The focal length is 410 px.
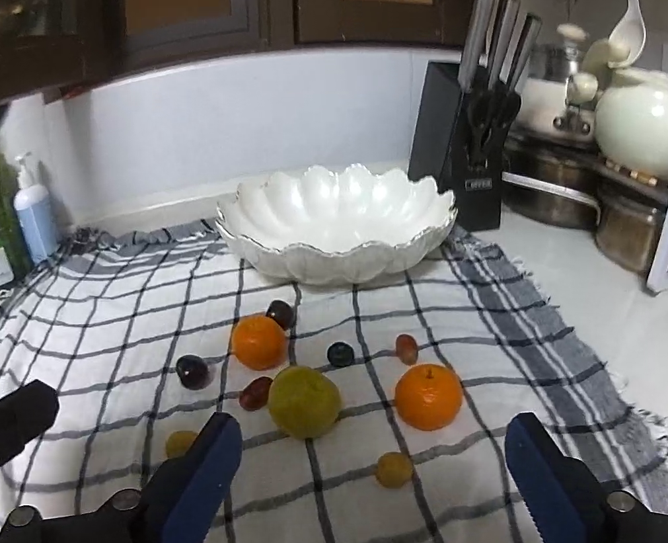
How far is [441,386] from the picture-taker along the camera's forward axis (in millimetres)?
253

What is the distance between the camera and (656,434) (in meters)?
0.215

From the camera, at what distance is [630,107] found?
0.349 m

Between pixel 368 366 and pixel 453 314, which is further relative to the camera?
pixel 453 314

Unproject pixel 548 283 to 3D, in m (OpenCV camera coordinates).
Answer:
(0.245, 0.011, 0.422)

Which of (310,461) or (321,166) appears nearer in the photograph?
(310,461)

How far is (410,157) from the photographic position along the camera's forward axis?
623 mm

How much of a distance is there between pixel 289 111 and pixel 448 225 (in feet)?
1.079

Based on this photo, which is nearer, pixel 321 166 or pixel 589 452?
pixel 589 452

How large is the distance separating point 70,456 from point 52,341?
0.184 metres

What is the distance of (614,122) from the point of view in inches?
14.87

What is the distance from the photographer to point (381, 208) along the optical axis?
566mm

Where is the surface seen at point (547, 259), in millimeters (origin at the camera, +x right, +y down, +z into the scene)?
(270, -19, 469)

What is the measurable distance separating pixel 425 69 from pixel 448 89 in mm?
181

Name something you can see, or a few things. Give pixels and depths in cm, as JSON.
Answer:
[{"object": "knife block", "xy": [457, 159], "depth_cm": 50.2}, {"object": "yellow-green fruit", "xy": [303, 401], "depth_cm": 24.6}, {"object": "white scalloped bowl", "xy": [275, 258], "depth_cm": 38.7}]

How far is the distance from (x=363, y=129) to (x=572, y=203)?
0.350m

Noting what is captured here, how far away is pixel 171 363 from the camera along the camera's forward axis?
0.339 meters

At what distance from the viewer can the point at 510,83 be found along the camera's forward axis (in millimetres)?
436
